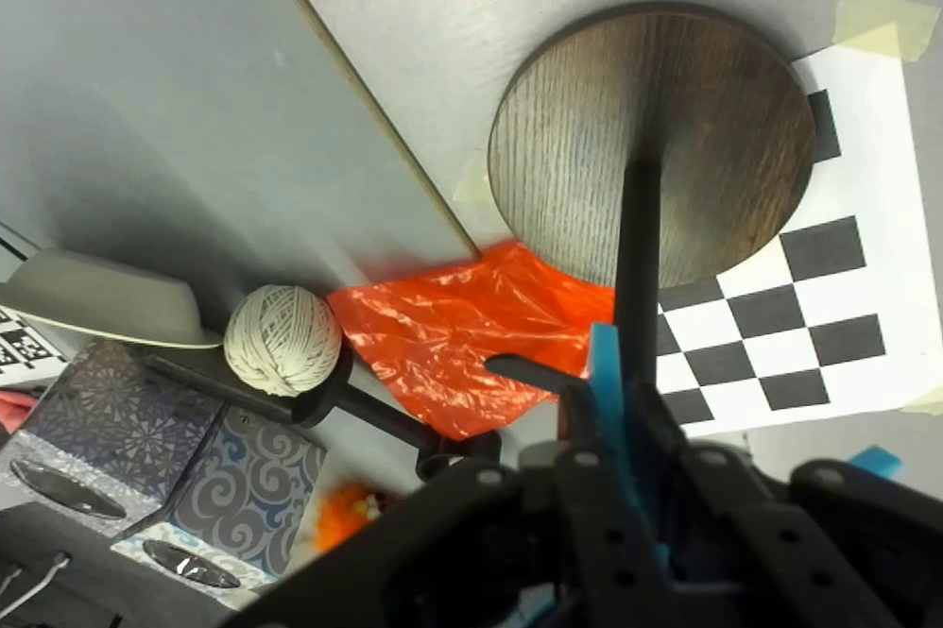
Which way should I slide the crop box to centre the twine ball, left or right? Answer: left
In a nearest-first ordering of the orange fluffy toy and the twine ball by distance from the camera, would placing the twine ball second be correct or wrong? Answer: wrong
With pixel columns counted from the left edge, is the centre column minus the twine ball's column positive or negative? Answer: positive
